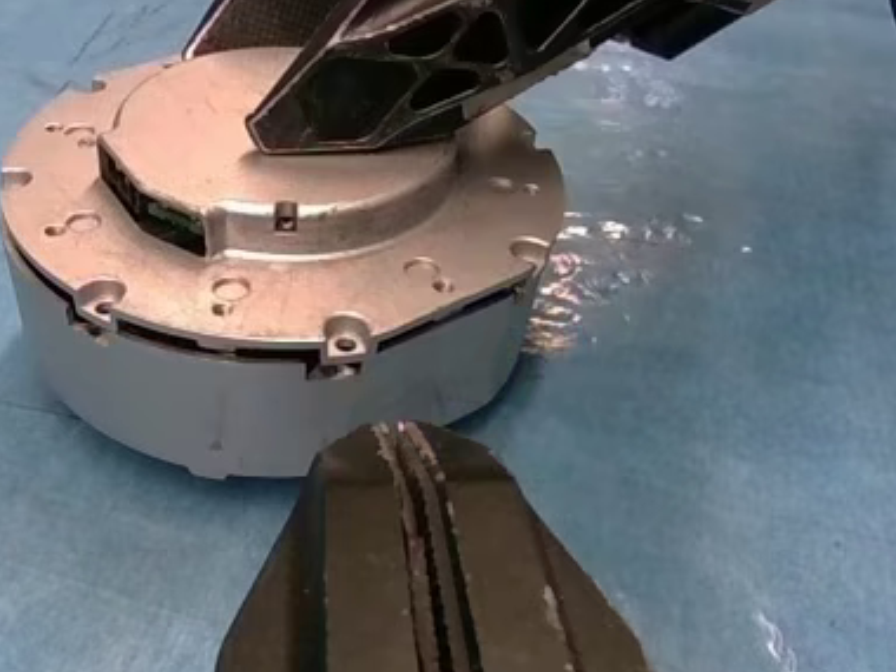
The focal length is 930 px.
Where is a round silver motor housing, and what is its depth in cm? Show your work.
Pixel: (232, 305)
Endpoints: (8, 262), (543, 262)
Size in pixels = 543 - 8 = 535 px
Physical size: about 7.7 cm
Depth = focal length * physical size / size in pixels = 930 * 7.7 / 535 = 13.4 cm
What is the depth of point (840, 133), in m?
0.246
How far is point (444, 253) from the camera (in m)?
0.137
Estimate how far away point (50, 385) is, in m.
0.154
